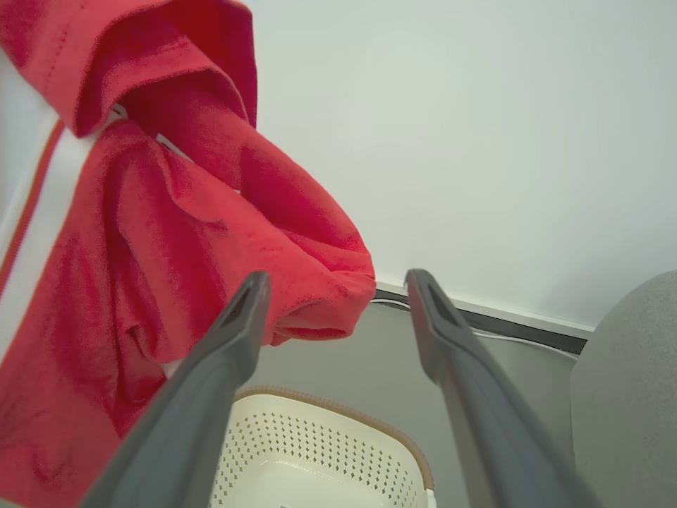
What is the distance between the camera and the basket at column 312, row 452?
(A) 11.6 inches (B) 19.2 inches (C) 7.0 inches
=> (B) 19.2 inches
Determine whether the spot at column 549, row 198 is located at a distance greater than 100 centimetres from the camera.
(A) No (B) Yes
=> (A) No
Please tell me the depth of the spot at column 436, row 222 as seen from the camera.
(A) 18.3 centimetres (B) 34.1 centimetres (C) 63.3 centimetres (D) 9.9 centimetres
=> (C) 63.3 centimetres
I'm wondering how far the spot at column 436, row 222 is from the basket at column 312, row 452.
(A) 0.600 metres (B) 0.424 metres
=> (B) 0.424 metres
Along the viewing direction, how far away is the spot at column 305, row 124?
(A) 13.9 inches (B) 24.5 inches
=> (B) 24.5 inches
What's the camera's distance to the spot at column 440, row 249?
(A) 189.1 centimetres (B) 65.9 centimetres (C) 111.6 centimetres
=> (B) 65.9 centimetres
